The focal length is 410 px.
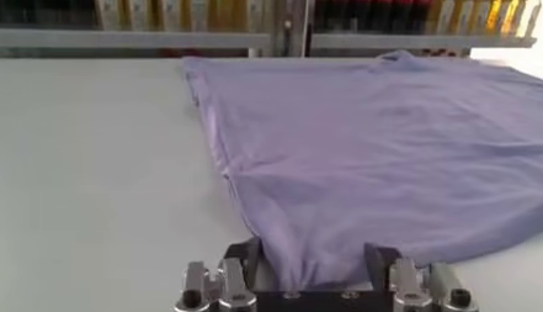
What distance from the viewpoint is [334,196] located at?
11.37 inches

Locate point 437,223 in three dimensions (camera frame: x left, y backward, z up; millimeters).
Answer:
(-112, -267, -45)

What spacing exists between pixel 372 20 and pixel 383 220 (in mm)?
1064

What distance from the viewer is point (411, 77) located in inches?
22.93

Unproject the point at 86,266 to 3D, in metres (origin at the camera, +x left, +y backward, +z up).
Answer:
(0.099, -0.223, -0.060)

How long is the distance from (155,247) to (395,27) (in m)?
1.176

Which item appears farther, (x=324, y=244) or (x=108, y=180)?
(x=108, y=180)

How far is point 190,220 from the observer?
0.864 feet

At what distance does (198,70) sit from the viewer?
513mm

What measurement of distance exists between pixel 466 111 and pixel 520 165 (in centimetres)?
13.7

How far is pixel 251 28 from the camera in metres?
1.095

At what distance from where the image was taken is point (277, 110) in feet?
1.419

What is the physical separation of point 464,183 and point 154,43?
35.30 inches

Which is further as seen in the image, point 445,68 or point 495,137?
point 445,68

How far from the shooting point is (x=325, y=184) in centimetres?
29.7

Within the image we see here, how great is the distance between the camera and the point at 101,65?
1.704 ft

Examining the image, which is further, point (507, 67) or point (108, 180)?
point (507, 67)

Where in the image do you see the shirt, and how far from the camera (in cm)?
(424, 144), 37.8 cm
